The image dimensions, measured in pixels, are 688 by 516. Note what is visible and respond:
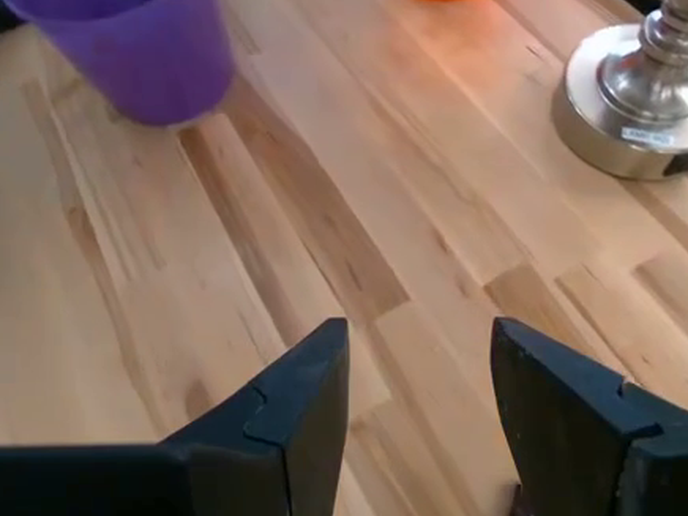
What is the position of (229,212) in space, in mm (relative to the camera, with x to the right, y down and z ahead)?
(-86, -35, 398)

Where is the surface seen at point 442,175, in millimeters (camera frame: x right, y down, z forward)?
(76, -63, 387)

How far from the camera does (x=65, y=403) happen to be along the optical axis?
1.138 ft

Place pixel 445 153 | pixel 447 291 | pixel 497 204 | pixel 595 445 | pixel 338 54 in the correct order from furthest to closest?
pixel 338 54
pixel 445 153
pixel 497 204
pixel 447 291
pixel 595 445

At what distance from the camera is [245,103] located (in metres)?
0.445

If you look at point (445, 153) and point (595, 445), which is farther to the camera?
point (445, 153)

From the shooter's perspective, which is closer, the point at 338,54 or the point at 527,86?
the point at 527,86

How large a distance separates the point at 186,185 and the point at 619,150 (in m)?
0.326

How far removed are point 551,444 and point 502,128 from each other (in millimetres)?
362

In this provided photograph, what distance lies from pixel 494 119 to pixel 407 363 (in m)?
0.212

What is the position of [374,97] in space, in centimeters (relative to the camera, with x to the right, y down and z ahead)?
(2.7, -13.6, 43.1)

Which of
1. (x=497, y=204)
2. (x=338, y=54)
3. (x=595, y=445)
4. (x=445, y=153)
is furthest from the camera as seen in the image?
(x=338, y=54)

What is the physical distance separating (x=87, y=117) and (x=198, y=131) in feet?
0.346

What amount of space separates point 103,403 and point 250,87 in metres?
0.277

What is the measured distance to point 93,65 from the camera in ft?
1.242

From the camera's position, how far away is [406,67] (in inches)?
17.36

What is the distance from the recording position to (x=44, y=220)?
1.364 feet

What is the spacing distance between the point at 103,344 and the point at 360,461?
193 millimetres

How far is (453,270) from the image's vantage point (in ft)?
1.155

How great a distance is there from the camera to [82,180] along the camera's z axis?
429 millimetres

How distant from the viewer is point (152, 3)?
34.0cm

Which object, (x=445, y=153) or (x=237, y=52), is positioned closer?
(x=445, y=153)

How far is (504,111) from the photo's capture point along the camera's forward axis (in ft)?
1.335
